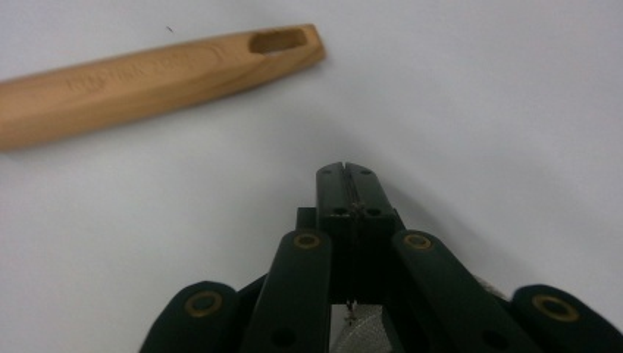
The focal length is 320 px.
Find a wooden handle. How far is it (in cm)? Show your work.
Position in the image: (65, 102)
Opposite edges: (151, 50), (164, 110)
Size in the image = sqrt((164 - 151)^2 + (110 - 50)^2) = 61 px
Actual size ≈ 2.0 cm
Depth = focal length * actual size / size in the image = 320 * 2.0 / 61 = 10.5 cm
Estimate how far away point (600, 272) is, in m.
0.14
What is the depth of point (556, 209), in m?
0.14
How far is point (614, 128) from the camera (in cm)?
15.5
